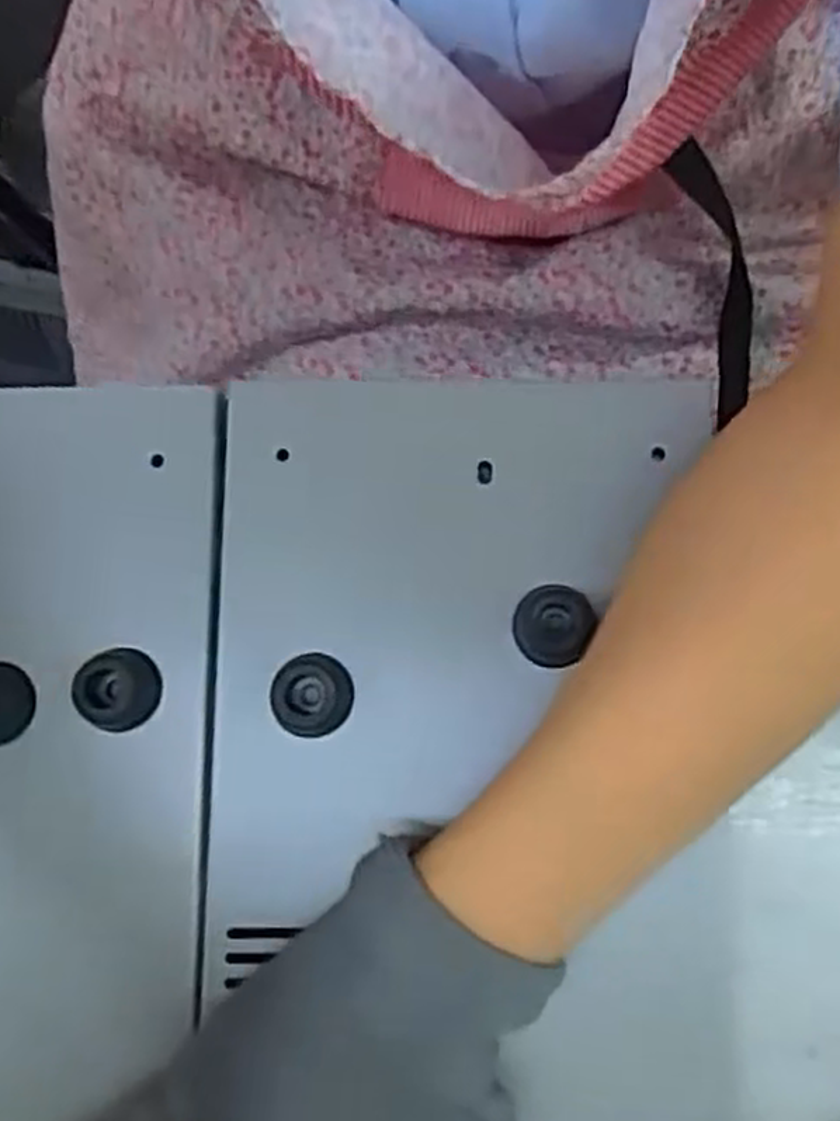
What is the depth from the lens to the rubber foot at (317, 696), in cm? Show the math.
Opposite edges: (311, 653), (311, 739)
Real span across the line of sight ≈ 2.6 cm
Span in pixels = 739 - 653 = 86 px
Focal length ≈ 1070 px
Depth = focal length × real span / span in pixels = 1070 × 2.6 / 86 = 32.3 cm
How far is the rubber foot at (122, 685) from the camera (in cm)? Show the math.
Opposite edges: (70, 691), (162, 691)
Real span across the line of sight ≈ 2.8 cm
Span in pixels = 162 - 70 = 92 px
Depth = focal length × real span / span in pixels = 1070 × 2.8 / 92 = 32.6 cm
